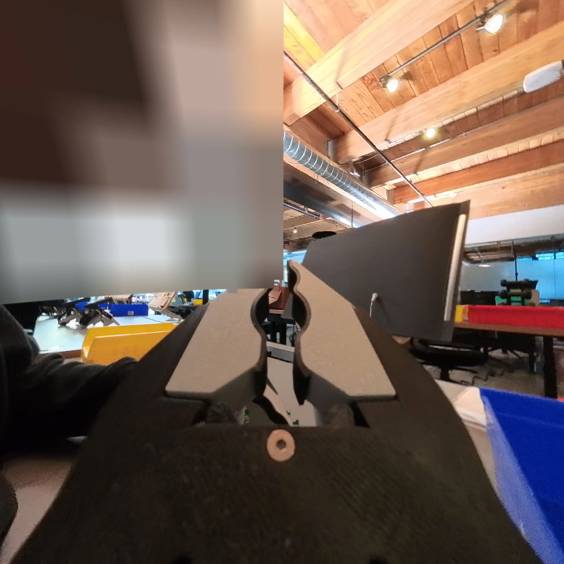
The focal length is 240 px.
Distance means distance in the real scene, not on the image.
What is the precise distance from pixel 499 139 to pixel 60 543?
5016 millimetres

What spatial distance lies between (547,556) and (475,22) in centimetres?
357.3

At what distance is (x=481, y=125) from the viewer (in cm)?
343.6

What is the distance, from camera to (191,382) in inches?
2.61

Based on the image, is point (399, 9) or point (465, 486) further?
point (399, 9)

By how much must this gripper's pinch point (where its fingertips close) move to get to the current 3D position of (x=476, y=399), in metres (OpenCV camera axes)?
(0.401, 0.258, 0.335)

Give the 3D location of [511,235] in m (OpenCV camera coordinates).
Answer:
(4.815, -0.978, 4.969)

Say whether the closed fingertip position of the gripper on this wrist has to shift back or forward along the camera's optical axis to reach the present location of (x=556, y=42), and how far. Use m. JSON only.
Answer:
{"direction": "forward", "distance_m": 2.011}

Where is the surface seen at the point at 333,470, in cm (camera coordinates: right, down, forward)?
(1.0, 3.7, 4.6)

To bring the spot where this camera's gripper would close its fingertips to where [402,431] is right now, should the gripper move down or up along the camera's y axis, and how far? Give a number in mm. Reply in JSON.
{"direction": "down", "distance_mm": 50}

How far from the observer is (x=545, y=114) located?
3.048 metres

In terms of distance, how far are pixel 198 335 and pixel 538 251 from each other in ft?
23.512

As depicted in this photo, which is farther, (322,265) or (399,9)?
(399,9)

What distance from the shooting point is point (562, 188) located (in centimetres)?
468.6

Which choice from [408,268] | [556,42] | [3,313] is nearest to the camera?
[3,313]

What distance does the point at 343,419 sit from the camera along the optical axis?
0.058 m

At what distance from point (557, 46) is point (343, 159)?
2.217 metres

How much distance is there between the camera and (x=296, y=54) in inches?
97.57

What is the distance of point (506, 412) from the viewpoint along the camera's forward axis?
0.905 ft

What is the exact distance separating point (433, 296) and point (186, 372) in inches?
18.28

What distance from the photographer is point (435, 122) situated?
9.437 ft

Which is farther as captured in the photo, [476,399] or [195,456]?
[476,399]

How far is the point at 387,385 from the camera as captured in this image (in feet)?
0.217

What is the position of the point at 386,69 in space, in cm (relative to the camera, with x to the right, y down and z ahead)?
(116.2, -235.9, 262.6)

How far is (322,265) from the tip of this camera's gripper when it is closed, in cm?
56.9

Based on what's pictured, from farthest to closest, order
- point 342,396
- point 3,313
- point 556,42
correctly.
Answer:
point 556,42 → point 3,313 → point 342,396

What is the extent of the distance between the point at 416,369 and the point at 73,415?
1.487ft
